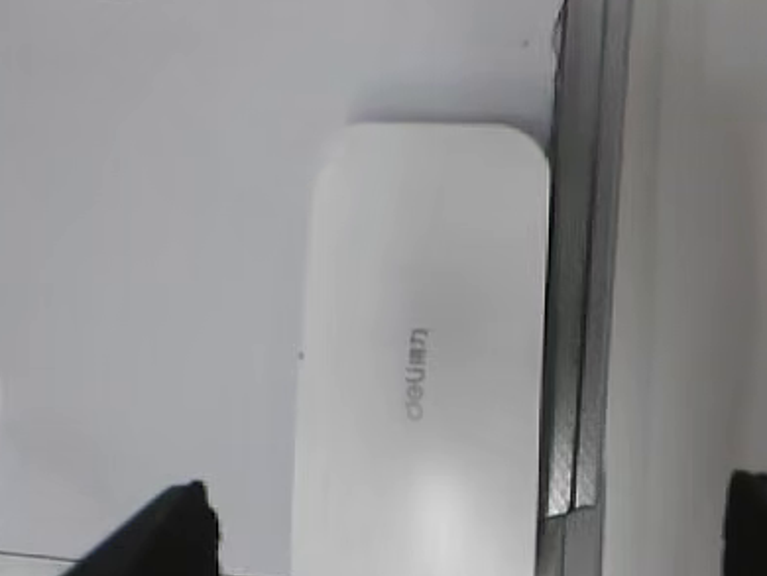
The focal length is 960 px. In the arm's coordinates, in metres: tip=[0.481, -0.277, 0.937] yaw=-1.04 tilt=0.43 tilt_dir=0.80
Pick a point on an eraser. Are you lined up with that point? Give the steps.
Eraser: pixel (419, 378)
Where the gripper would land: (513, 437)
Error right in the image ~ -0.024 m
Error up in the image ~ 0.015 m
Image right, in the arm's axes = (cos(yaw), sin(yaw)) = (cos(-1.04), sin(-1.04)) = (0.506, -0.862)
Image up, in the arm's axes = (-sin(yaw), cos(yaw)) = (0.862, 0.506)
Move = error right * image right + error up * image up = -0.024 * (0.506, -0.862) + 0.015 * (0.862, 0.506) = (0.001, 0.028) m
Goal = tip + move = (0.481, -0.277) + (0.001, 0.028) = (0.482, -0.249) m
Distance to move = sqrt(0.001**2 + 0.028**2) = 0.028 m
Lined up (within 0.02 m)? 0.028 >= 0.02, so no
